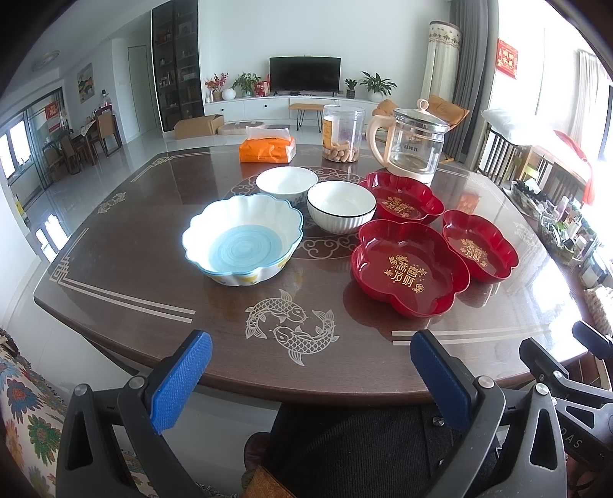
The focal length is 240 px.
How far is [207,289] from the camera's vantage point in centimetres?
30.6

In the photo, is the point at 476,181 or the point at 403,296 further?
the point at 476,181

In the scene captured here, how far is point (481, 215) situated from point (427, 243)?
28.3cm

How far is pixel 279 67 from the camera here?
2.111 meters

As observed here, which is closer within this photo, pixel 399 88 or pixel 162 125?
pixel 399 88

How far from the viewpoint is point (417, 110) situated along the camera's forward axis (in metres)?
0.460

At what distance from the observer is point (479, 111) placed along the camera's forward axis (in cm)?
158.7

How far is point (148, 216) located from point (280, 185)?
1.001 ft

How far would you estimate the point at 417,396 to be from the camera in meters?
0.216

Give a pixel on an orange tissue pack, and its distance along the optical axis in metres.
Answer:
(268, 148), 0.562 metres

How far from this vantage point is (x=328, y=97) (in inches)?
91.53

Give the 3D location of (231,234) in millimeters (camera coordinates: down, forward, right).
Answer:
(-47, 369, -127)

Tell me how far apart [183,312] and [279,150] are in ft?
1.535

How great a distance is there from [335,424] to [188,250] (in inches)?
11.11

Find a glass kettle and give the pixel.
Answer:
(414, 146)

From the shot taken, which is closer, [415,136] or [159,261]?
[159,261]

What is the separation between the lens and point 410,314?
0.256 meters

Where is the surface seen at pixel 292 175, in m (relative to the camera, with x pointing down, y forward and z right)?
(-0.173, 0.442, -0.034)

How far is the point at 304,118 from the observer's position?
247.5cm
